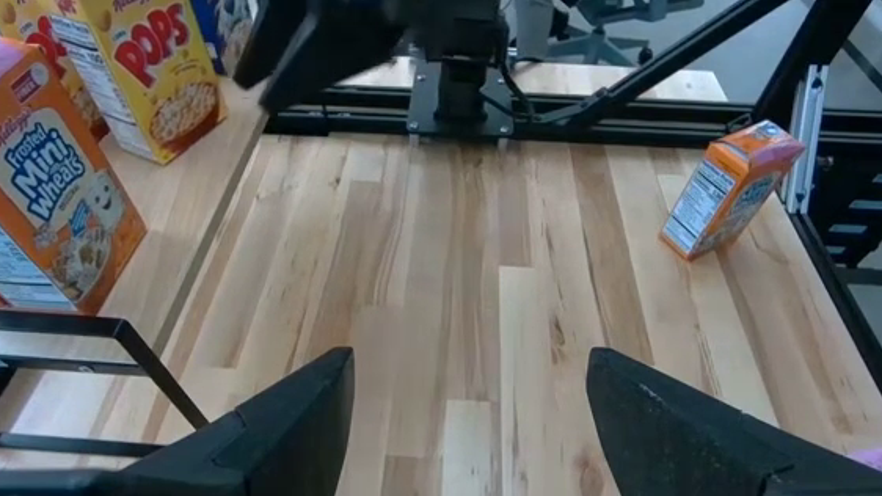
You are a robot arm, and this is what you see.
left or right the cereal box at (32, 215):
left
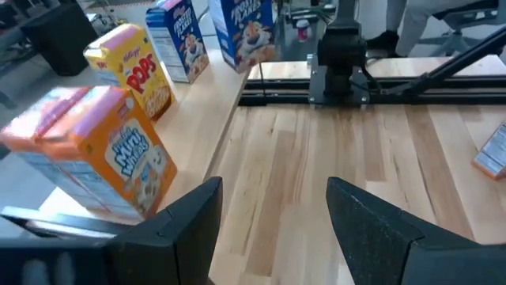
left or right the orange box at (21, 133):
left
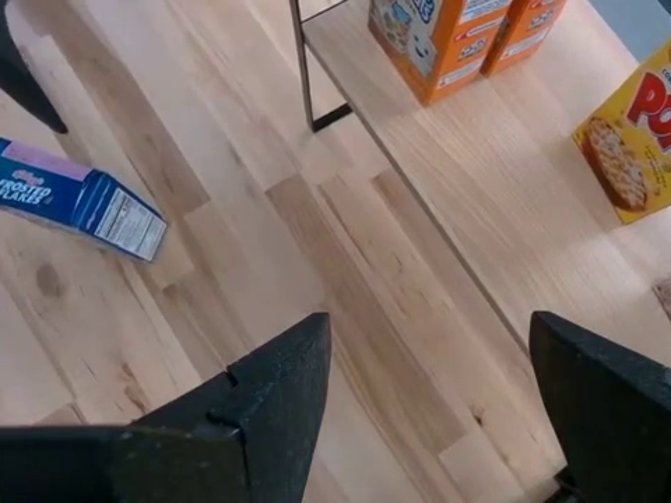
left or right the blue box at (59, 193):
left
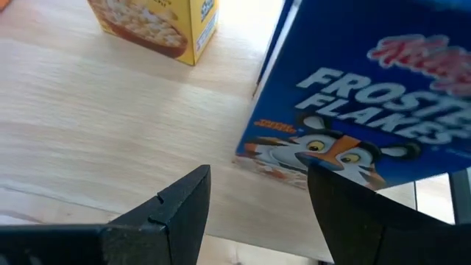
left or right the cereal box at (362, 112):
right
